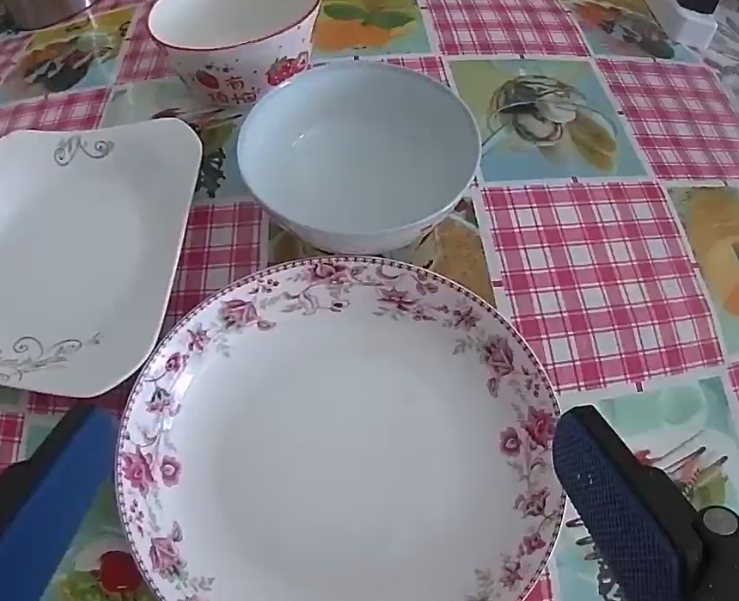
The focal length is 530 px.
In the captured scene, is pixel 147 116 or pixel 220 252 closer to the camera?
pixel 220 252

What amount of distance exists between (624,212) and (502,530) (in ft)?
0.640

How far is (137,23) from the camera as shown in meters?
0.377

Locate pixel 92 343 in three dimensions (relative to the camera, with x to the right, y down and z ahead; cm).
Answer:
(-13.3, 2.3, 23.1)

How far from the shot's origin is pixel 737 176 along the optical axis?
30.4 centimetres

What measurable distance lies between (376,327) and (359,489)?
75 millimetres

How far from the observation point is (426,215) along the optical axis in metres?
0.237

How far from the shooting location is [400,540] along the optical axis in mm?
203

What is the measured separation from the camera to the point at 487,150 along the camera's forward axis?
0.307 metres

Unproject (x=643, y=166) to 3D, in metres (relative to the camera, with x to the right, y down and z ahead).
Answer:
(0.180, -0.083, 0.304)

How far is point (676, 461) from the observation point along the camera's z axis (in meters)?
0.220

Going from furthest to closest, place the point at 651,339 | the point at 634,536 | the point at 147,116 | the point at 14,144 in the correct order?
the point at 147,116, the point at 14,144, the point at 651,339, the point at 634,536

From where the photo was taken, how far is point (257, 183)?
234 mm

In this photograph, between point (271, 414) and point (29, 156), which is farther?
point (29, 156)

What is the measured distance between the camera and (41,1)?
0.372m

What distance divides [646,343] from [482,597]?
15.1cm

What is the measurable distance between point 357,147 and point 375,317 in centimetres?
9.4

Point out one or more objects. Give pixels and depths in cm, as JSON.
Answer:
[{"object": "counter", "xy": [604, 266], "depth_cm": 27.0}, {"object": "floral plate", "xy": [342, 468], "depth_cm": 21.7}]
